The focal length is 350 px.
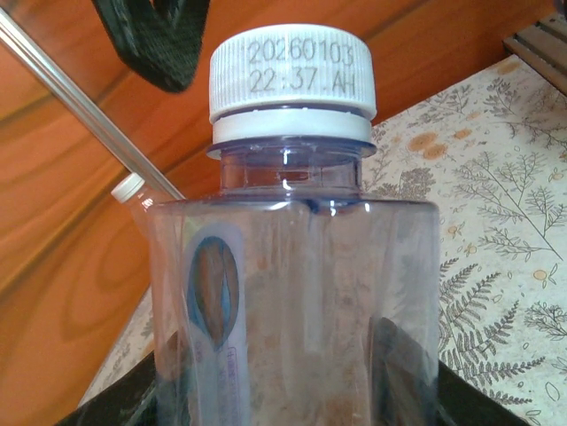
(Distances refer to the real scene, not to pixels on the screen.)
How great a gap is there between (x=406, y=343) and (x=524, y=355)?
212 millimetres

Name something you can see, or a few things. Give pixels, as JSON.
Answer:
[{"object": "plain bluish clear plastic bottle", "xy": [297, 302]}]

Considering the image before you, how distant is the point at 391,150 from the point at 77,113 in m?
0.647

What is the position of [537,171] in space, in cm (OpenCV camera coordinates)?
(23.3, -3.7, 31.5)

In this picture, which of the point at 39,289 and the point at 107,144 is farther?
the point at 107,144

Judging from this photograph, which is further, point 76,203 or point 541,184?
point 76,203

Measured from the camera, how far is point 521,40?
502 mm

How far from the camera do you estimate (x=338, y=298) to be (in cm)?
6.2

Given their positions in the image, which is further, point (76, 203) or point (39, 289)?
point (76, 203)

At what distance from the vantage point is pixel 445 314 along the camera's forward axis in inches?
10.55

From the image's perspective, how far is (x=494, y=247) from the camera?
0.285 metres

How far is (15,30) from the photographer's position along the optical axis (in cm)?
62.8

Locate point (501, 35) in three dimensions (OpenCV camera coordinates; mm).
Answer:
(337, -272, 529)

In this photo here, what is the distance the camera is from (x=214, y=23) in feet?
1.916

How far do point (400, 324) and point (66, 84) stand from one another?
83.7 centimetres

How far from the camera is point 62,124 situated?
27.38 inches

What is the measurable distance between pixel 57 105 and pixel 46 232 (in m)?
0.274

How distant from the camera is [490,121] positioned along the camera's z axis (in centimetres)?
41.1
